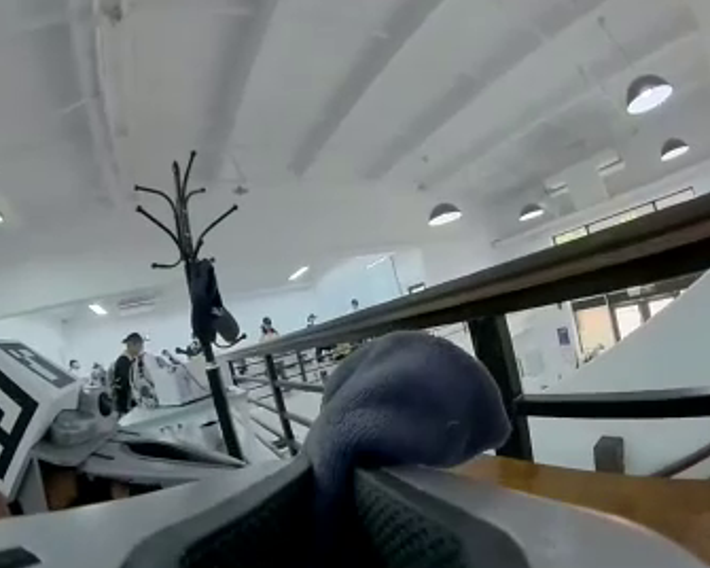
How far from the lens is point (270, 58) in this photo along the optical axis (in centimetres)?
327.8

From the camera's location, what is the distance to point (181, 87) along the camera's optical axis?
319.8cm

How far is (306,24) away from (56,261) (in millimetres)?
5205

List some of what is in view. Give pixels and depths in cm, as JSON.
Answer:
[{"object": "coat stand", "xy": [200, 291], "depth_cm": 102.1}, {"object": "dark blue cloth", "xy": [386, 407], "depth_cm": 10.5}]

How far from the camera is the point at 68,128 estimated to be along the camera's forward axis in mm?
2773

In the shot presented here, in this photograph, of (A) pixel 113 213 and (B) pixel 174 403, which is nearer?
(B) pixel 174 403

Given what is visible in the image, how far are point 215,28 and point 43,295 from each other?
16.129 ft

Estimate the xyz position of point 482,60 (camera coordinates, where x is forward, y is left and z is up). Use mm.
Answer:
(4044, -1881, 3248)

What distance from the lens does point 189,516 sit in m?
0.060

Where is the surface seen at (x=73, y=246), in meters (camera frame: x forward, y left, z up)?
(4.193, 4.673, 0.694)

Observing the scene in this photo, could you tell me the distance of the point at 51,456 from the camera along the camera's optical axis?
0.115 metres

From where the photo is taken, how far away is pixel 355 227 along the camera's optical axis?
20.493ft

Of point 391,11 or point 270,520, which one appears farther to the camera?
point 391,11

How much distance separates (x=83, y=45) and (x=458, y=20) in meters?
4.173

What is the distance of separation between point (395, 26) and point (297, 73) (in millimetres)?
1341

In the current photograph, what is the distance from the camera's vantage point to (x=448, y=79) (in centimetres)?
436.1

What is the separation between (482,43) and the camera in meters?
3.746

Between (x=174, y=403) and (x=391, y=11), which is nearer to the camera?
(x=174, y=403)
